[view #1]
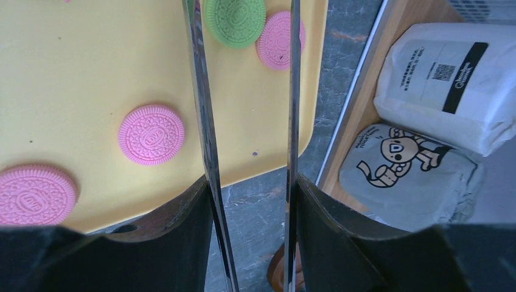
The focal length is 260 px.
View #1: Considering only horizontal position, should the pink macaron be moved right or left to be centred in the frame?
right
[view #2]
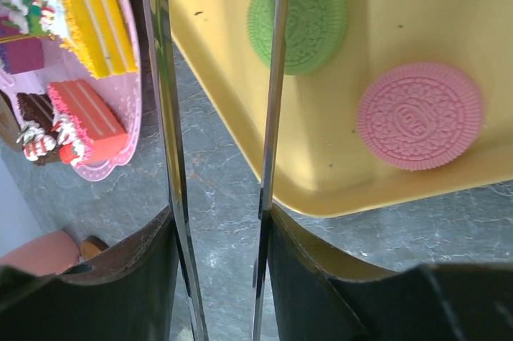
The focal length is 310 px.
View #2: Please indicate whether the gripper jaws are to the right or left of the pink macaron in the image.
left
